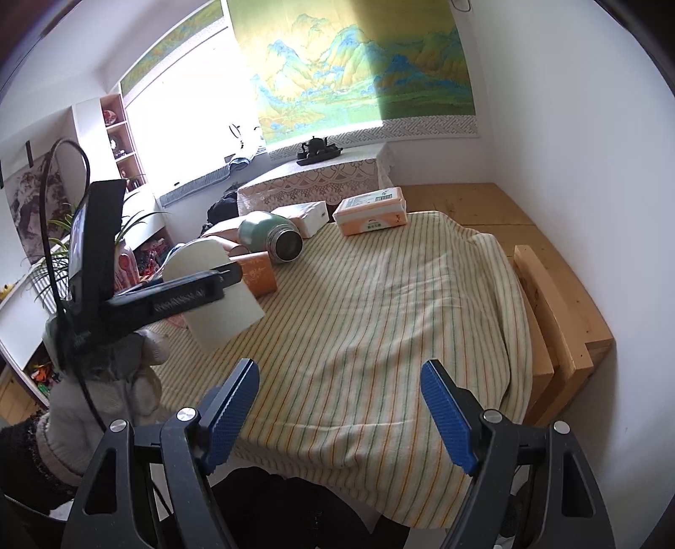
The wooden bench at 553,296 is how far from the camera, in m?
0.242 m

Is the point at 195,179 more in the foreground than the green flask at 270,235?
No

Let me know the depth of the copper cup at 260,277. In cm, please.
31.9 cm

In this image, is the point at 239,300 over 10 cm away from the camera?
Yes

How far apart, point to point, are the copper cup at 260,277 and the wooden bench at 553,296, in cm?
37.4 cm

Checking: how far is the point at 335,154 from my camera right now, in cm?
122.5 cm

